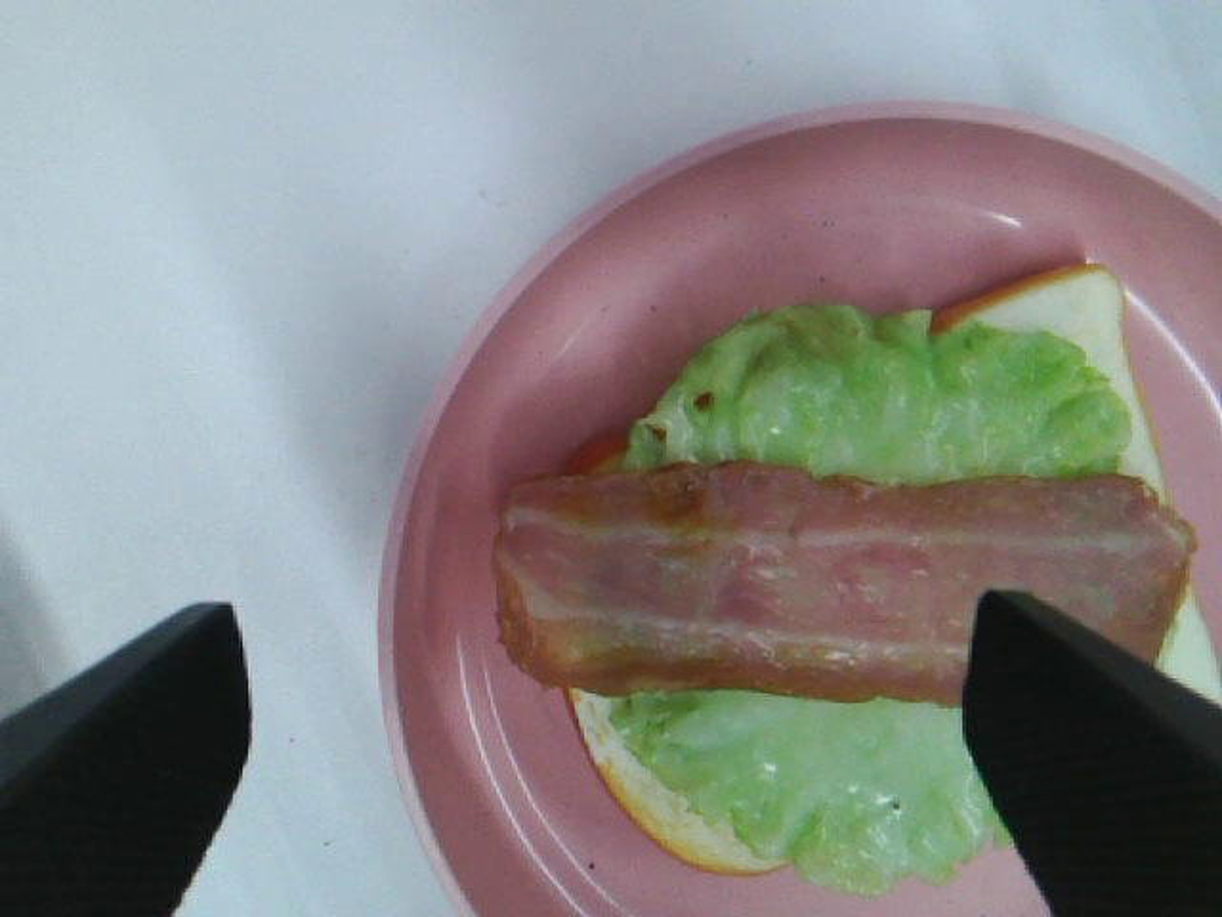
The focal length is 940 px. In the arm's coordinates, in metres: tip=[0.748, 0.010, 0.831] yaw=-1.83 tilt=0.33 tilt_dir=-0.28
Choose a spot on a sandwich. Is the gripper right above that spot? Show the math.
Sandwich: pixel (745, 591)
Where the gripper would land: (599, 569)
Gap right in the picture ≈ 0.028 m
Gap up in the picture ≈ -0.004 m
Picture right, in the arm's axes = (cos(yaw), sin(yaw)) = (cos(-1.83), sin(-1.83)) = (-0.256, -0.967)
Picture up, in the arm's axes = (-sin(yaw), cos(yaw)) = (0.967, -0.256)
Move = gap right * picture right + gap up * picture up = 0.028 * (-0.256, -0.967) + (-0.004) * (0.967, -0.256) = (-0.011, -0.026) m
New position = tip + move = (0.748, 0.010) + (-0.011, -0.026) = (0.737, -0.016) m
Length of the move = sqrt((-0.011)^2 + (-0.026)^2) = 0.028 m
Lined up (within 0.02 m)? 0.028 >= 0.02, so no
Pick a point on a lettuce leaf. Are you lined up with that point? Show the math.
Lettuce leaf: pixel (867, 793)
Where the gripper would land: (599, 569)
Gap right in the picture ≈ 0.053 m
Gap up in the picture ≈ -0.043 m
Picture right, in the arm's axes = (cos(yaw), sin(yaw)) = (cos(-1.83), sin(-1.83)) = (-0.256, -0.967)
Picture up, in the arm's axes = (-sin(yaw), cos(yaw)) = (0.967, -0.256)
Move = gap right * picture right + gap up * picture up = 0.053 * (-0.256, -0.967) + (-0.043) * (0.967, -0.256) = (-0.055, -0.040) m
New position = tip + move = (0.748, 0.010) + (-0.055, -0.040) = (0.693, -0.030) m
Length of the move = sqrt((-0.055)^2 + (-0.040)^2) = 0.068 m
Lined up (within 0.02 m)? 0.068 >= 0.02, so no
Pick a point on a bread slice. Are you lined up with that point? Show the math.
Bread slice: pixel (1075, 304)
Where the gripper would land: (599, 569)
Gap right in the picture ≈ 0.095 m
Gap up in the picture ≈ 0.053 m
Picture right, in the arm's axes = (cos(yaw), sin(yaw)) = (cos(-1.83), sin(-1.83)) = (-0.256, -0.967)
Picture up, in the arm's axes = (-sin(yaw), cos(yaw)) = (0.967, -0.256)
Move = gap right * picture right + gap up * picture up = 0.095 * (-0.256, -0.967) + 0.053 * (0.967, -0.256) = (0.027, -0.105) m
New position = tip + move = (0.748, 0.010) + (0.027, -0.105) = (0.775, -0.095) m
Length of the move = sqrt(0.027^2 + (-0.105)^2) = 0.108 m
Lined up (within 0.02 m)? 0.108 >= 0.02, so no
